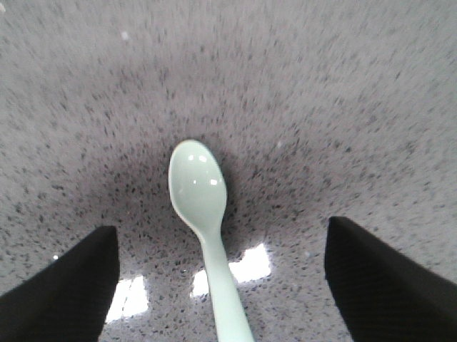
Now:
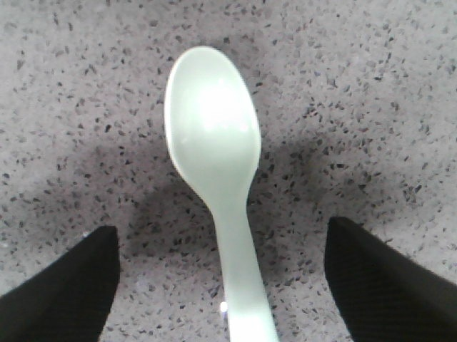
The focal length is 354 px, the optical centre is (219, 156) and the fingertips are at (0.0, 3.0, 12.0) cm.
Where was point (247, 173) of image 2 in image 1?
[219, 212]
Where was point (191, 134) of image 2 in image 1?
[184, 187]
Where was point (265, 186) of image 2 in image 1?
[232, 222]
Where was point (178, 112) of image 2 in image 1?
[176, 175]
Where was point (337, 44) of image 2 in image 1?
[267, 135]
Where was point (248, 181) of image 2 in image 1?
[221, 218]
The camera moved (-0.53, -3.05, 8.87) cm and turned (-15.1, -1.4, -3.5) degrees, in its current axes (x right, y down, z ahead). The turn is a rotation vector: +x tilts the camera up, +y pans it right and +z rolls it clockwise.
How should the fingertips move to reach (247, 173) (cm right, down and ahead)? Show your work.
Match in image 1: (219, 212)
Lens distortion: small
Without the rotation = (219, 212) rotated by (15.1, 1.4, 3.5) degrees = (227, 118)
Shift in y = 118 - 173 = -55 px
Pixels from centre = 118 - 156 = -38 px
Depth = (focal length * move down - pixels from centre * move ahead) / shift = (354 * (-3.05) - (-38) * 8.87) / (-55) = (-1079.7 - (-337.06)) / (-55) = -742.64 / (-55) = 13.5 cm
Right of the camera = (x - centre x) * depth / focal length = (247 - 219) * 13.5 / 354 = 1.1 cm
Down from the camera = (y - centre y) * depth / focal length = (173 - 156) * 13.5 / 354 = 0.6 cm
Offset = (right, down, depth) - fingertips = (1.1, 0.6, 13.5) - (0.0, 3.0, 12.0) = (1.1, -2.4, 1.5) cm
Would closing now pinch that exact spot? no
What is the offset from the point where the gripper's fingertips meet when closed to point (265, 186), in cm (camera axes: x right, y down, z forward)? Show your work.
Match in image 1: (232, 222)
Lens distortion: small
Without the rotation = (232, 222) rotated by (15.1, 1.4, 3.5) degrees = (239, 129)
Shift in y = 129 - 186 = -57 px
Pixels from centre = 129 - 156 = -27 px
Depth = (focal length * move down - pixels from centre * move ahead) / shift = (354 * (-3.05) - (-27) * 8.87) / (-57) = (-1079.7 - (-239.49)) / (-57) = -840.21 / (-57) = 14.7 cm
Right of the camera = (x - centre x) * depth / focal length = (265 - 219) * 14.7 / 354 = 1.9 cm
Down from the camera = (y - centre y) * depth / focal length = (186 - 156) * 14.7 / 354 = 1.2 cm
Offset = (right, down, depth) - fingertips = (1.9, 1.2, 14.7) - (0.0, 3.0, 12.0) = (1.9, -1.8, 2.7) cm
Would closing now pinch that exact spot? no
